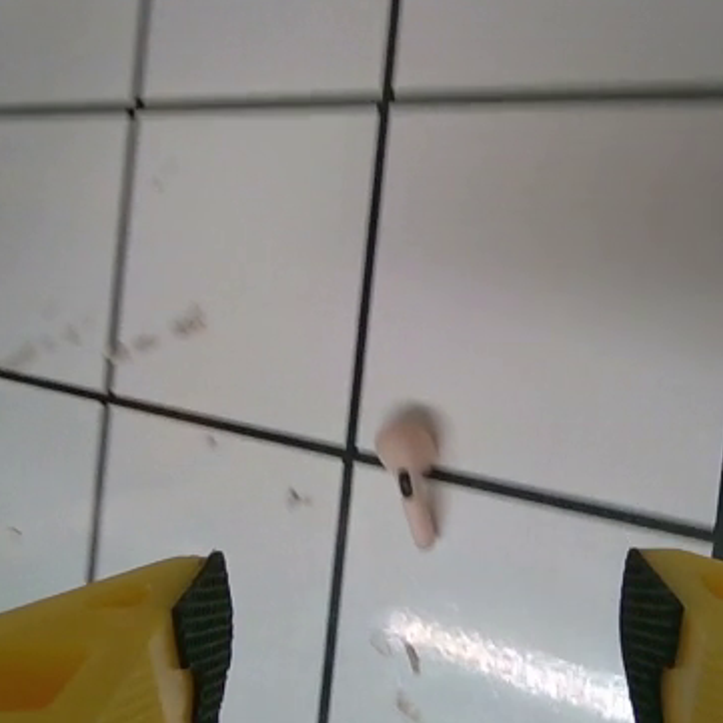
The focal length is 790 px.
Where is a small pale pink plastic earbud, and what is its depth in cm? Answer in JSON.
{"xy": [409, 439], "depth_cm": 21.3}
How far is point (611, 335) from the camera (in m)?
0.190
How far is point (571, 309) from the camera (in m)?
0.195
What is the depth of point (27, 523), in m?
0.290
